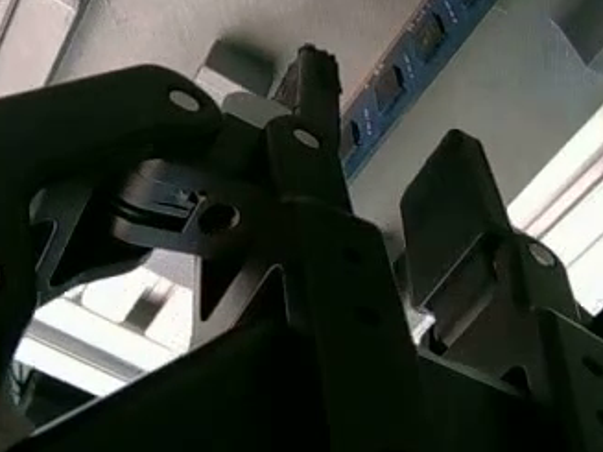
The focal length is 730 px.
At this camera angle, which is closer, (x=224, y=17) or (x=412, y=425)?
(x=412, y=425)

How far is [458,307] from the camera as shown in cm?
12.9

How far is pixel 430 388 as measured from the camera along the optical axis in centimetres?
8.8

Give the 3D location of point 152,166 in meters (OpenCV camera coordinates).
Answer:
(-0.021, -0.008, 0.105)

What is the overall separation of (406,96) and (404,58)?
10 mm

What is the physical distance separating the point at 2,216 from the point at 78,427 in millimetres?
26

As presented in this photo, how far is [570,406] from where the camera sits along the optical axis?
0.09 metres

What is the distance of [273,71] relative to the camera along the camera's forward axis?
0.18 meters

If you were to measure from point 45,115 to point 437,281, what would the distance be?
0.249 ft

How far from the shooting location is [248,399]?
7.7 cm

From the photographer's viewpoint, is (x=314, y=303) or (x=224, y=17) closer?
(x=314, y=303)

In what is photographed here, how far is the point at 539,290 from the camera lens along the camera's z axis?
0.377 ft

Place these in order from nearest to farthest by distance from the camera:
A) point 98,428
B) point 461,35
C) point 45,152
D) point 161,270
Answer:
1. point 98,428
2. point 45,152
3. point 461,35
4. point 161,270

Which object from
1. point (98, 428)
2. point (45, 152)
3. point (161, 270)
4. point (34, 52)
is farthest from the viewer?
point (161, 270)

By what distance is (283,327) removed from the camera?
8.7 centimetres

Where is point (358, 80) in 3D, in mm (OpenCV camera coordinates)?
(14, -36, 180)

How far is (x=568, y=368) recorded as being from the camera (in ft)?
0.30

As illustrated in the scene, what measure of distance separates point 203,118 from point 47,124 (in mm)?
25

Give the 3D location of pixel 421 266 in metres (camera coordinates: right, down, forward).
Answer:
(0.024, 0.008, 0.144)

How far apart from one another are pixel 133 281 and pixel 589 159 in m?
0.14

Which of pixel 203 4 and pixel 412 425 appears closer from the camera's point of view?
pixel 412 425

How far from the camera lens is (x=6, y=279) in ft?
0.24
